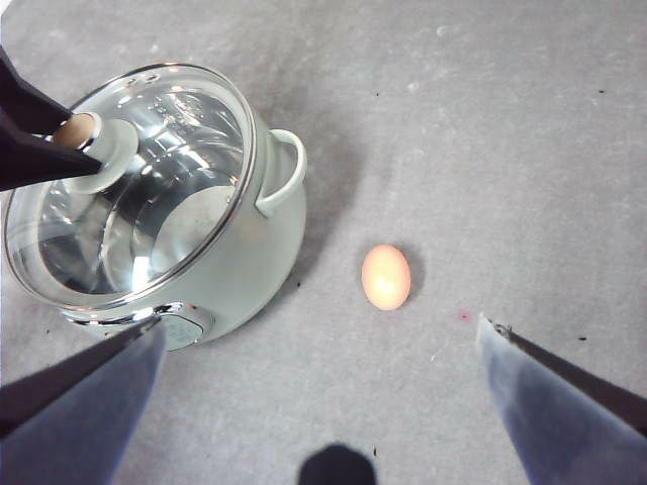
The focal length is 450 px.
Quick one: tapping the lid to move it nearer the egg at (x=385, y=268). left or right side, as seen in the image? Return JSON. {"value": "left"}
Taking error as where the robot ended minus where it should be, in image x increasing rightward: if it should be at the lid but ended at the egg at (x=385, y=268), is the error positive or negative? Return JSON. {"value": "positive"}
